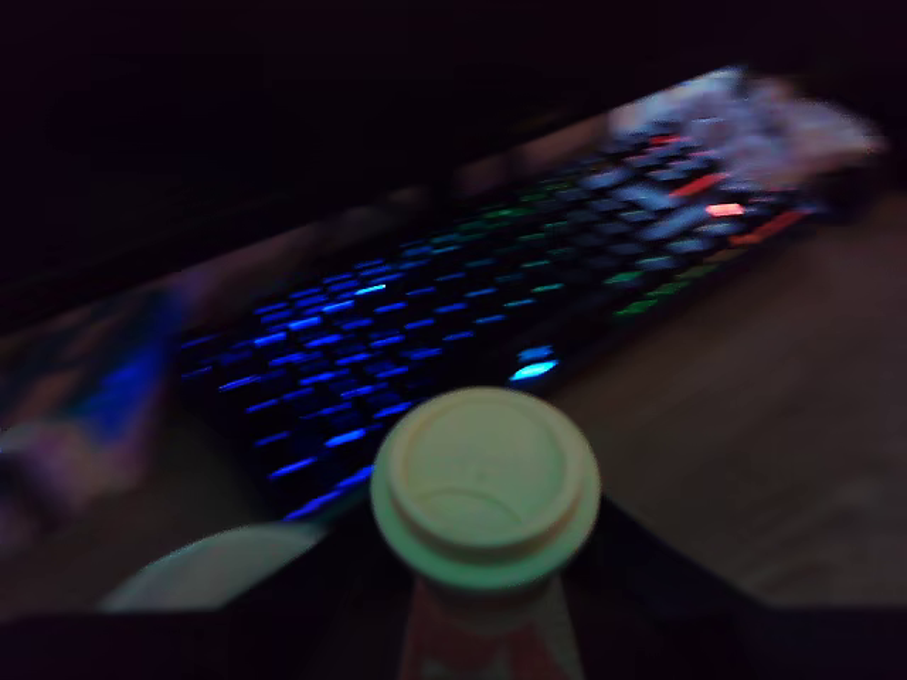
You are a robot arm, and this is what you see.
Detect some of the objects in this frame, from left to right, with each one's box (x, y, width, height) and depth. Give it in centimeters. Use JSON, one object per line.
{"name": "black monitor", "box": [0, 1, 747, 329], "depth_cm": 21.1}
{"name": "white round object", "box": [99, 524, 226, 89], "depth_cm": 18.3}
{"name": "black backlit keyboard", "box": [180, 128, 629, 392], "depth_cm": 32.5}

